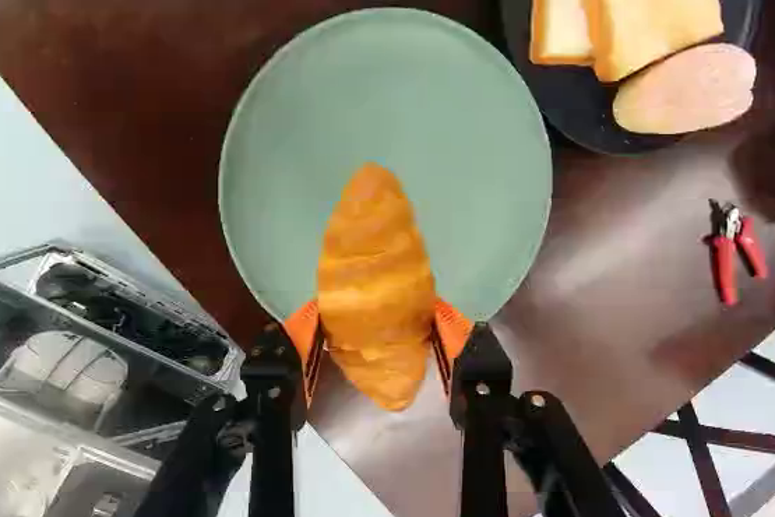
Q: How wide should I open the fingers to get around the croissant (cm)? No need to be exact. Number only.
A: 6
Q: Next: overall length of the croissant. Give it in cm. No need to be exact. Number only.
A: 12
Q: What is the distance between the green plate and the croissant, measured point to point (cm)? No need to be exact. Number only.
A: 17
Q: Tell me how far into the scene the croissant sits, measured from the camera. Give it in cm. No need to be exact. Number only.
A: 16
